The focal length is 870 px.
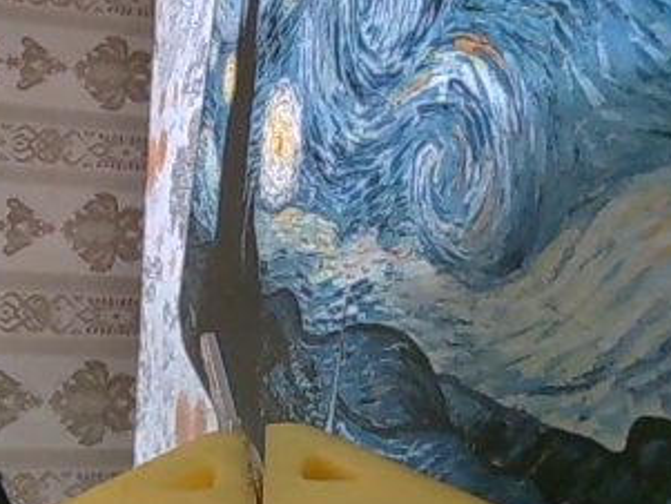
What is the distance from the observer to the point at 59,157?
0.73 metres

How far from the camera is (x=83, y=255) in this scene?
0.73m

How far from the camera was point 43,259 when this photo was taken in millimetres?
717

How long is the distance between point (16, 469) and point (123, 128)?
29.5 cm

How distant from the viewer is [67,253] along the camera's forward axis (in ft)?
2.38

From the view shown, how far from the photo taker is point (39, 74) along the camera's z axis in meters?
0.72

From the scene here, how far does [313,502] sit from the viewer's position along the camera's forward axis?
0.256ft

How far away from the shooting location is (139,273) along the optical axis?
2.452 ft

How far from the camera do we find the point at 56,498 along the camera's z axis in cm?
71.0

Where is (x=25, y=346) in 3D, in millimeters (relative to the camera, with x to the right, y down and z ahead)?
(-255, 78, 708)

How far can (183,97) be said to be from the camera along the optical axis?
565mm

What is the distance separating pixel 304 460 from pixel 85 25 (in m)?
0.72

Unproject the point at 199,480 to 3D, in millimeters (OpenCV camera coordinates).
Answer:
(-13, 21, 83)

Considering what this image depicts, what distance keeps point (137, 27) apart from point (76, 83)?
7.7cm

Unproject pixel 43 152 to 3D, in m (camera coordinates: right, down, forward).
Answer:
(-0.250, -0.084, 0.723)
